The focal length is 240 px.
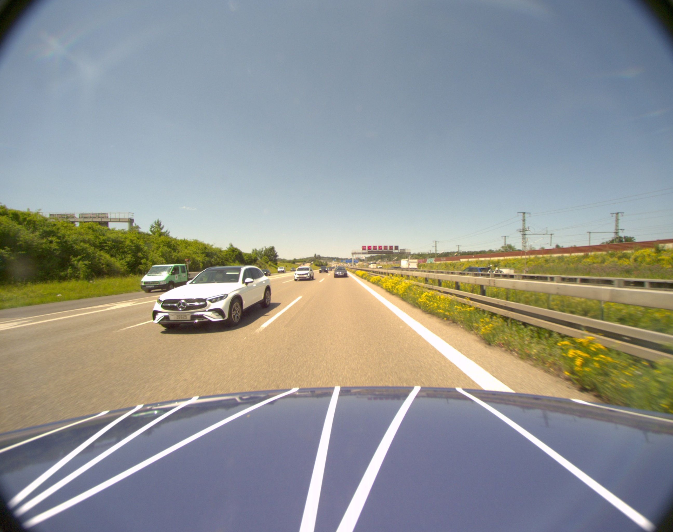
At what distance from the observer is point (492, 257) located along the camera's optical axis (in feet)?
184

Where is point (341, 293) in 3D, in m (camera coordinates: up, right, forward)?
(-1.48, 0.20, 13.80)

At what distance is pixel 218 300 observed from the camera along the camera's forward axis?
5.92 metres

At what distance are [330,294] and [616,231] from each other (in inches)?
3416

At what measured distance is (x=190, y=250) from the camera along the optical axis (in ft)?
119

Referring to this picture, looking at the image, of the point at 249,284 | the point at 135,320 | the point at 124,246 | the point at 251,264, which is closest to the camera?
the point at 249,284

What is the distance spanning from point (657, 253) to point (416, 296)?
115ft

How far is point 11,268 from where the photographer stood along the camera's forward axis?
16.1 meters

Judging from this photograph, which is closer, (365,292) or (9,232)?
(365,292)

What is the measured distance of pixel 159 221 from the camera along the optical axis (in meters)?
38.8

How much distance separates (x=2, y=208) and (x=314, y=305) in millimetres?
27033

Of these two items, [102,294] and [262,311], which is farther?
[102,294]

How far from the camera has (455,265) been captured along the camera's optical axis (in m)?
65.2

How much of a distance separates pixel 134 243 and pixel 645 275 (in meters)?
50.0

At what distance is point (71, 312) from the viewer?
33.8ft

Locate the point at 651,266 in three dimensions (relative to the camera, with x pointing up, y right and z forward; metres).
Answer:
(0.22, 30.66, 23.08)

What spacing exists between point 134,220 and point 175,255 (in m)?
16.3

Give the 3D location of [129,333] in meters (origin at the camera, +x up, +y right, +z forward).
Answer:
(-1.76, -5.71, 6.48)

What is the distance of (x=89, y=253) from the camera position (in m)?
21.6

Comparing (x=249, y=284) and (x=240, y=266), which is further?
(x=240, y=266)

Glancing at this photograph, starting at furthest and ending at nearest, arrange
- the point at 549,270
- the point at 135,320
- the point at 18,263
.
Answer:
the point at 549,270 → the point at 18,263 → the point at 135,320

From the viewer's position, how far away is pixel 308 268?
27935 mm

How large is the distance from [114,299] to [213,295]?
13475 millimetres
